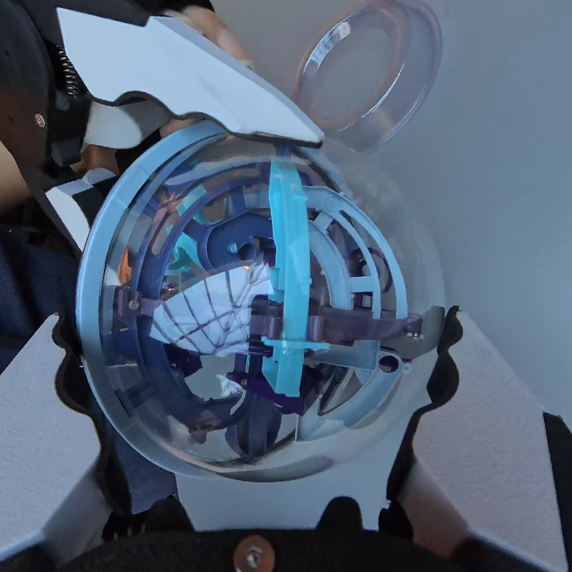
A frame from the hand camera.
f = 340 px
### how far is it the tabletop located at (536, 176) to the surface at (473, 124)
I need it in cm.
4.9 cm

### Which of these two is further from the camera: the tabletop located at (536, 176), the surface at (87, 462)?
the tabletop located at (536, 176)

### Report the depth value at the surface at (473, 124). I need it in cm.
21.8 cm

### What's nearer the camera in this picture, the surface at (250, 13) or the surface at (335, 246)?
the surface at (335, 246)

